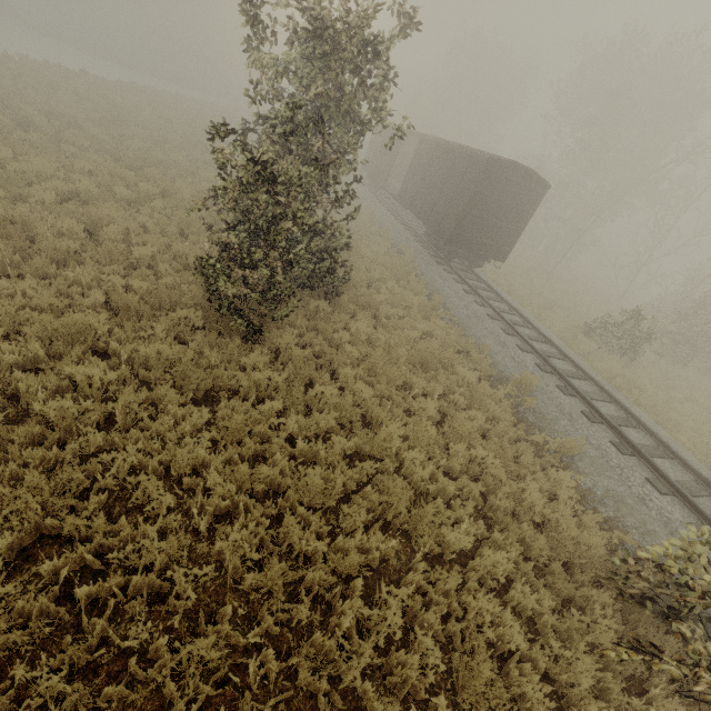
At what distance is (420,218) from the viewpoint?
18.7 m

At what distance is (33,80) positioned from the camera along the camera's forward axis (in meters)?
19.9

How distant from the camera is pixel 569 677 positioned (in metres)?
4.36

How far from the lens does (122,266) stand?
816cm

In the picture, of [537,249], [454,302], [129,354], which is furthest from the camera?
[537,249]

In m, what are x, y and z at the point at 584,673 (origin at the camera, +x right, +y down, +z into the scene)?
(2.69, 3.74, 4.18)

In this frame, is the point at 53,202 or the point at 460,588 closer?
the point at 460,588

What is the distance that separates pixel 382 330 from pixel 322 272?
7.50 feet

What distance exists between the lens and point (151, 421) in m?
5.33

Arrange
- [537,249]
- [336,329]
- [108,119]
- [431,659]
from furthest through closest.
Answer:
[537,249]
[108,119]
[336,329]
[431,659]

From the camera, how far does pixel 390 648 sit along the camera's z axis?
4211 mm

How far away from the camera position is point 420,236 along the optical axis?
20406 millimetres

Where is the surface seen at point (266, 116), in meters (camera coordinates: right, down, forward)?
(-2.09, -5.60, 8.32)

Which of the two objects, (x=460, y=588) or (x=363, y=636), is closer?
(x=363, y=636)

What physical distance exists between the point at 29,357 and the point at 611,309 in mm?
30217

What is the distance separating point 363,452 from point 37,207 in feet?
33.1

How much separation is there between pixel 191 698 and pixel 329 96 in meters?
8.51

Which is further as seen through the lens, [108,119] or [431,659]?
[108,119]

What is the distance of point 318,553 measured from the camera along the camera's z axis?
4.55 m

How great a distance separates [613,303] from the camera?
27953 mm

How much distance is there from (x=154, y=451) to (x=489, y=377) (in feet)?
28.2
